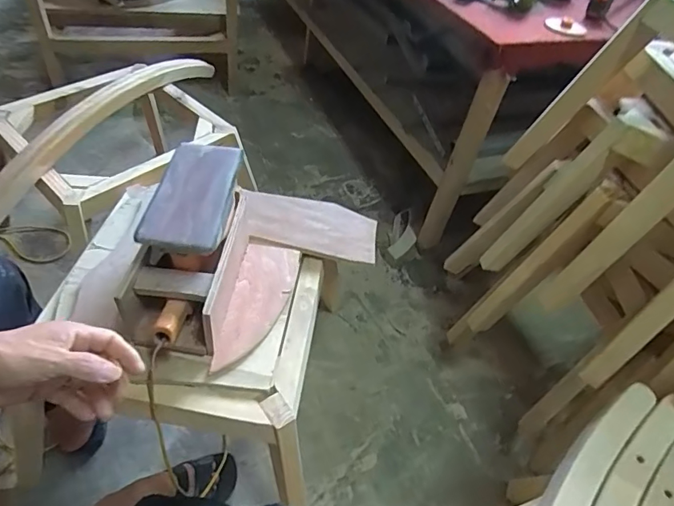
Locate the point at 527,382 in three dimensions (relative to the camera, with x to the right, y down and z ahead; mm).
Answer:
(493, 334, 1244)

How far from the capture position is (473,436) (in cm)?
112.1

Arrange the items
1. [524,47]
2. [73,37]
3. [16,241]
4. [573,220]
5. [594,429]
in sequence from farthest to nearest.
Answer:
1. [73,37]
2. [16,241]
3. [524,47]
4. [573,220]
5. [594,429]

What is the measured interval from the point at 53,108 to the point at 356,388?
1064mm

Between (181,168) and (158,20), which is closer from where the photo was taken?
(181,168)

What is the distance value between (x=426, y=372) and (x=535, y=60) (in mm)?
794

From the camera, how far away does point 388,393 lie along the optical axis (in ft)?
3.801

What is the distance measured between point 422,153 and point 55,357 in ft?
3.998

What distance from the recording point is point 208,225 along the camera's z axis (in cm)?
61.4

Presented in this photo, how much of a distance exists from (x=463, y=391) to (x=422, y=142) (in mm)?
719

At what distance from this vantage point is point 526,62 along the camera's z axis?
41.05 inches

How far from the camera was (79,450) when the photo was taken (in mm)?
950

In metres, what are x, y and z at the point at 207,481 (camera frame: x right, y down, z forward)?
(-0.259, 0.451, 0.920)

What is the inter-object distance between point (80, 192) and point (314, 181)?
90.0 centimetres

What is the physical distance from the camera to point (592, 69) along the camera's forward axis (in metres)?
0.872

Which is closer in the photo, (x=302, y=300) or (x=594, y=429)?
(x=594, y=429)

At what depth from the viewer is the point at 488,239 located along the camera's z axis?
3.634ft

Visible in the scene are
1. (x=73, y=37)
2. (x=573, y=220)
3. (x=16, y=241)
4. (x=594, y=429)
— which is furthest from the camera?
(x=73, y=37)

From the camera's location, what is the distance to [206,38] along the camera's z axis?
1858 mm

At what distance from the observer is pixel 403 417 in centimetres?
112.4

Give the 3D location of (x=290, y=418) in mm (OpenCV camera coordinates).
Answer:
(-70, 243, 687)

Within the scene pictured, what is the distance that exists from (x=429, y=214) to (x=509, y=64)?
47.2 cm

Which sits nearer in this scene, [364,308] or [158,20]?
[364,308]
